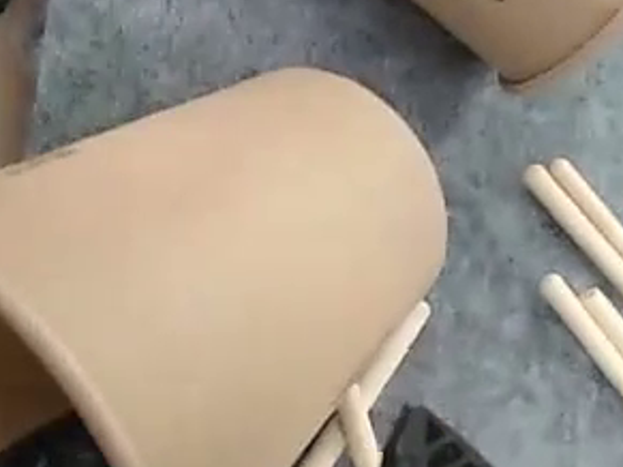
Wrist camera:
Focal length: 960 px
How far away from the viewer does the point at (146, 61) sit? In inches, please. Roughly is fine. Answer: 8 inches
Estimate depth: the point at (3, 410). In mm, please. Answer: 161 millimetres
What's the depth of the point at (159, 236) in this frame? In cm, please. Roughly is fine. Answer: 13 centimetres
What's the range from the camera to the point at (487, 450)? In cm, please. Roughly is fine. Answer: 22 centimetres
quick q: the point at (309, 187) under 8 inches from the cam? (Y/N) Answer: Y
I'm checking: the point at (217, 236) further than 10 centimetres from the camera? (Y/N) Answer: Y
